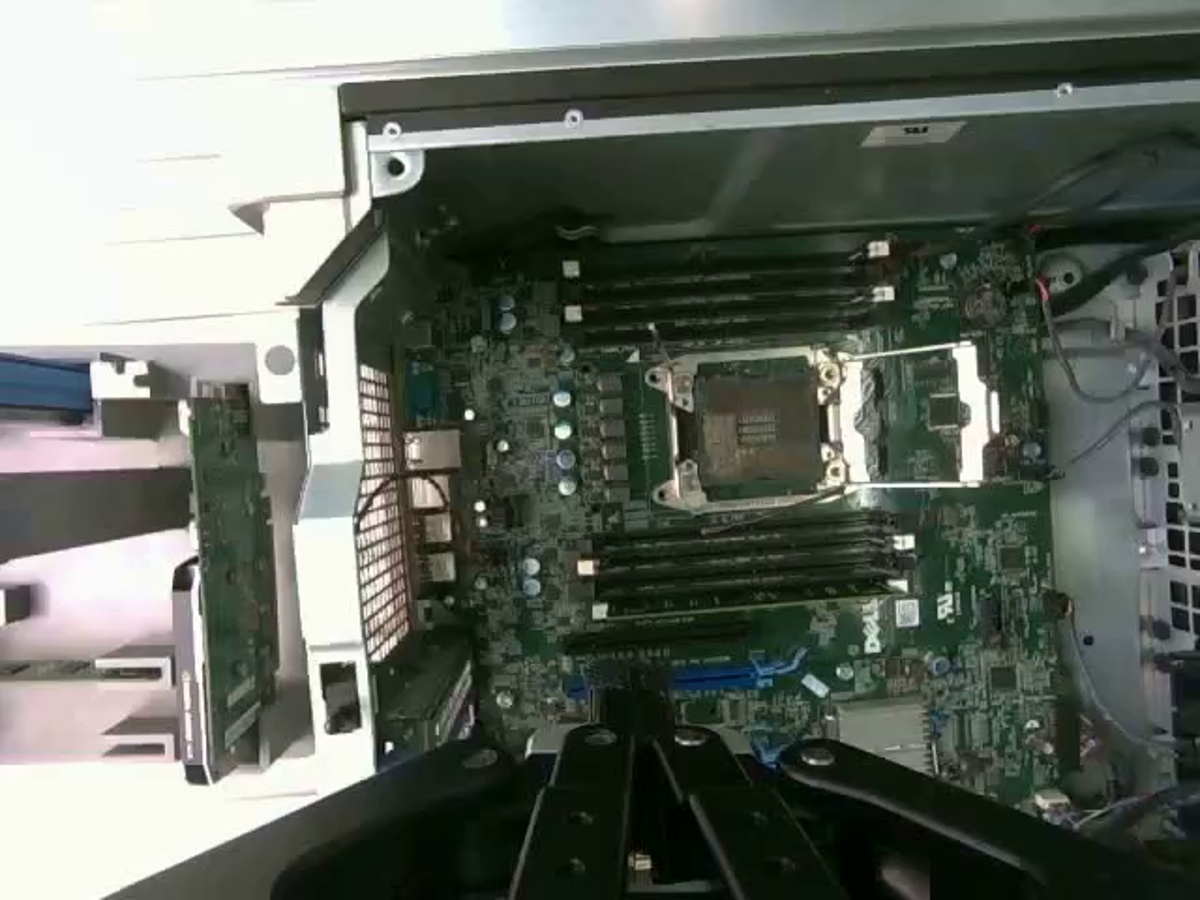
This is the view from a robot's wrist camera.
Before I do anything, I need to know how wide the CPU socket at x=769, y=432 is.
(A) 12.3 cm
(B) 7.1 cm
(C) 4.1 cm
(D) 21.4 cm
B
How long is the CPU socket at x=769, y=432?
(A) 2.2 cm
(B) 14.0 cm
(C) 4.1 cm
(D) 7.5 cm
B
